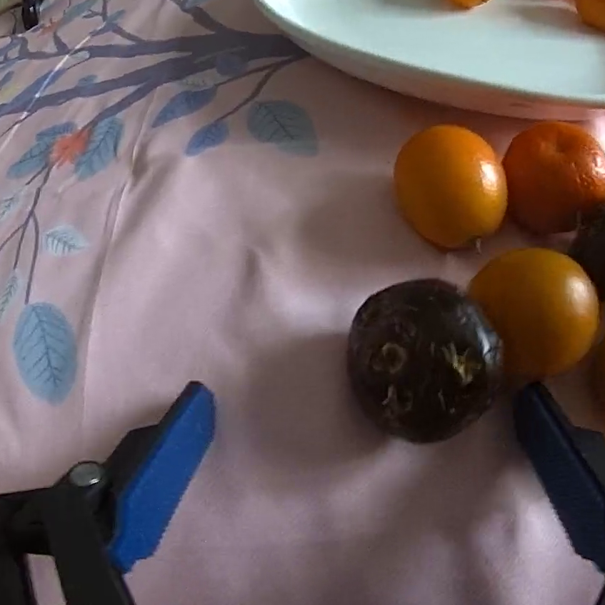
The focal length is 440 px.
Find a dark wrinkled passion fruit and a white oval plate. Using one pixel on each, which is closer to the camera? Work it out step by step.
Dark wrinkled passion fruit: pixel (425, 353), depth ~ 9.3 cm
White oval plate: pixel (520, 53), depth ~ 20.2 cm
Compare the depths: 9.3 < 20.2
Answer: dark wrinkled passion fruit
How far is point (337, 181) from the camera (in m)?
0.159
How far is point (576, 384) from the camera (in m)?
0.116
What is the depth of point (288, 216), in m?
0.150
